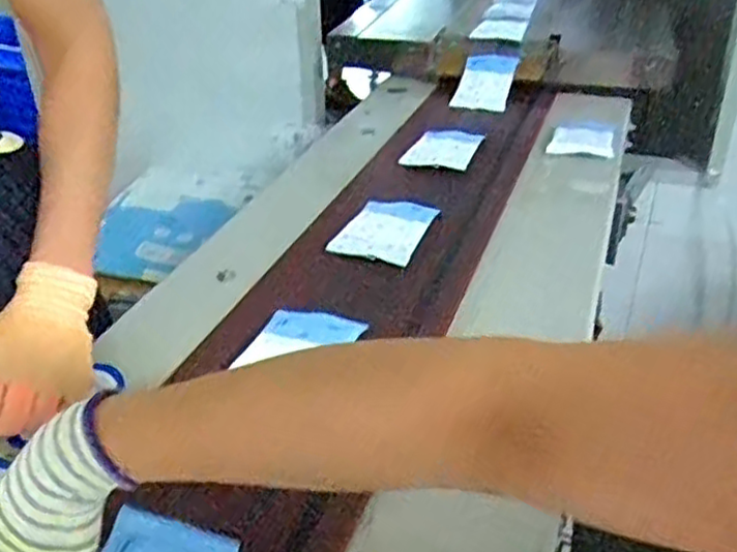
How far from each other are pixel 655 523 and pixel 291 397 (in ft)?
0.557

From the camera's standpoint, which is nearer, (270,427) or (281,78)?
(270,427)

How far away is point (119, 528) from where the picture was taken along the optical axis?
1.585 feet

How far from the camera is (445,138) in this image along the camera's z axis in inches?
39.66

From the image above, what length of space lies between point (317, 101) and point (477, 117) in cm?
35.4

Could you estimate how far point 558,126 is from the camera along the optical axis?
100.7cm

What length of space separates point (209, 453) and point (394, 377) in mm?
102

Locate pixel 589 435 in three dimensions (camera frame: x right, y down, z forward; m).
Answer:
(0.088, 0.064, 0.297)

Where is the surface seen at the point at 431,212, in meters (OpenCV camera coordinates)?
(0.070, -0.071, 0.831)

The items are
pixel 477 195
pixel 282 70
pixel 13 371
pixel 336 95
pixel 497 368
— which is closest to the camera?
pixel 497 368

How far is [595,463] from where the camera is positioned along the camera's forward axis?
29.7cm

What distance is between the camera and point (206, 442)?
367mm

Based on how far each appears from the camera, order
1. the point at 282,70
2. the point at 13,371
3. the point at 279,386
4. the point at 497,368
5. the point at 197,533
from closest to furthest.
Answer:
1. the point at 497,368
2. the point at 279,386
3. the point at 197,533
4. the point at 13,371
5. the point at 282,70

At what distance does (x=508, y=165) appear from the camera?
3.387 feet

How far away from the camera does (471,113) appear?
1188mm

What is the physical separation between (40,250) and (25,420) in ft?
0.454

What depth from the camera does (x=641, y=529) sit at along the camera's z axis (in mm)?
292

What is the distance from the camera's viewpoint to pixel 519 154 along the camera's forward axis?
39.79 inches

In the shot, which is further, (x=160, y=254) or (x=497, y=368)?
(x=160, y=254)

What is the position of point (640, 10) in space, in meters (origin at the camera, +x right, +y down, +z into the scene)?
(0.455, -0.445, 1.243)

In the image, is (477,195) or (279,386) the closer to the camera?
(279,386)

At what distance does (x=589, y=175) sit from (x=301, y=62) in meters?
0.620

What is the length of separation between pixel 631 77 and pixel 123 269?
1.016 meters
